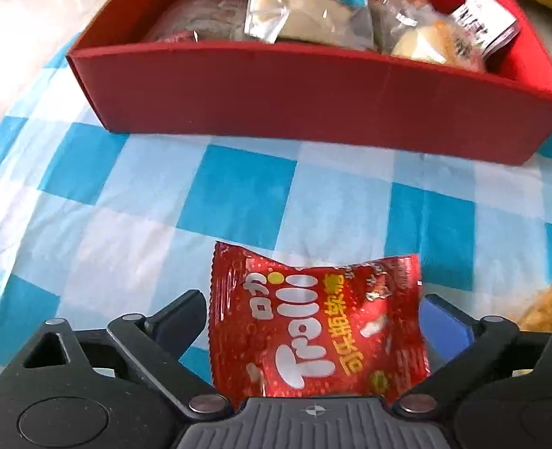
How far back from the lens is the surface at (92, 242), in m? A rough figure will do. about 0.19 m
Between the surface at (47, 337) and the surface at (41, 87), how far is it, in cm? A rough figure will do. about 26 cm
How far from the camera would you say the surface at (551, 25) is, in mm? about 713 mm
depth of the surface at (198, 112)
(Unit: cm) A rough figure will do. about 19 cm
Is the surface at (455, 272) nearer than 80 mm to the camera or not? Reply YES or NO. NO
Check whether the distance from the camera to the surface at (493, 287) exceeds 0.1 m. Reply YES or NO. YES
